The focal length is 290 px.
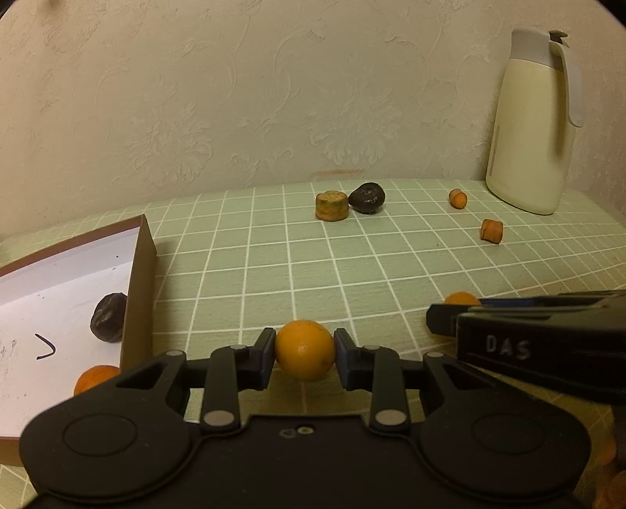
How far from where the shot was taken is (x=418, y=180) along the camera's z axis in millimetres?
396

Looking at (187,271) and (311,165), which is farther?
(311,165)

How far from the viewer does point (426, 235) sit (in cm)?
28.0

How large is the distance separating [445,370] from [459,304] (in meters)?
0.076

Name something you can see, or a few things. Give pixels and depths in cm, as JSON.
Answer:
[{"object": "cream jug", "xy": [534, 121], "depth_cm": 25.7}, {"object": "green checked tablecloth", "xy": [352, 266], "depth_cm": 24.3}, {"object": "brown box", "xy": [141, 282], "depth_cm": 18.9}, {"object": "dark fruit", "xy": [367, 197], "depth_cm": 30.6}]

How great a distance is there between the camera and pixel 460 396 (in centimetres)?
6.4

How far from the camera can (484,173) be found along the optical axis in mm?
424

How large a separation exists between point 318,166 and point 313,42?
180 millimetres

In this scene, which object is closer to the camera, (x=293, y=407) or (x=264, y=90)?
(x=293, y=407)

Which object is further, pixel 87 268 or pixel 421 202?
pixel 421 202

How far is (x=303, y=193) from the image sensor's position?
0.360m

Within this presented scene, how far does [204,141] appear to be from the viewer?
0.359m

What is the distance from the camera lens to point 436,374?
7.9 cm

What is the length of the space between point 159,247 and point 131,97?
0.231 meters

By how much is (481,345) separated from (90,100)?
50.4 centimetres

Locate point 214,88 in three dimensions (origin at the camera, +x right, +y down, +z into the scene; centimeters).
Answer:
(-12.2, -23.1, 31.9)

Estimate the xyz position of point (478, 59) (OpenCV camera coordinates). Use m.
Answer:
(0.262, -0.315, 0.308)

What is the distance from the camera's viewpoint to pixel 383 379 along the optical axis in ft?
0.259
